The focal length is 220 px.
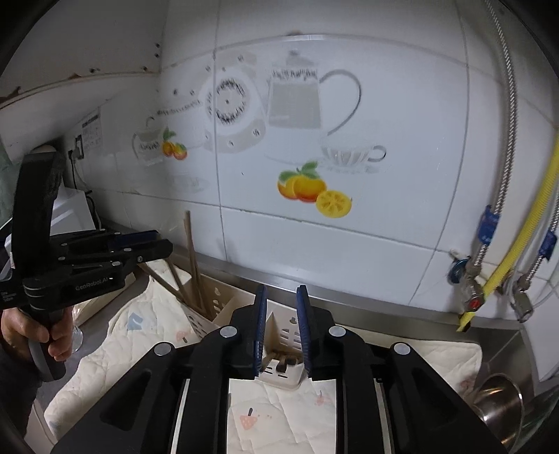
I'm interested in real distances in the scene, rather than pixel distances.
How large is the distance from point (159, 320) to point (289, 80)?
47.5 cm

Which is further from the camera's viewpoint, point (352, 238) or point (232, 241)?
point (232, 241)

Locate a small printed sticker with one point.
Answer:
[92, 134]

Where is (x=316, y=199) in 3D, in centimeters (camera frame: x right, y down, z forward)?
(4.8, -4.9, 27.3)

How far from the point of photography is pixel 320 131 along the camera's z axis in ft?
0.743

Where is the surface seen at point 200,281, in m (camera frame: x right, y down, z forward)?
(-0.119, 0.066, 0.304)

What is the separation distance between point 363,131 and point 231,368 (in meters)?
0.247

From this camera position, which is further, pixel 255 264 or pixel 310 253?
pixel 255 264

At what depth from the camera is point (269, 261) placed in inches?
13.95

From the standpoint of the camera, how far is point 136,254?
150mm

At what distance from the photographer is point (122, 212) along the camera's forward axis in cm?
47.7

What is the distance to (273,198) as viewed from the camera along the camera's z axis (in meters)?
0.294

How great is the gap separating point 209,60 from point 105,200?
539 mm

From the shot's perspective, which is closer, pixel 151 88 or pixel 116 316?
pixel 151 88

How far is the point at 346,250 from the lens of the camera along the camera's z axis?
0.957 ft

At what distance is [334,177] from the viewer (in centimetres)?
24.8

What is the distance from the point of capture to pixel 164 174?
0.350m

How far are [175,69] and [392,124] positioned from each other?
0.329 m
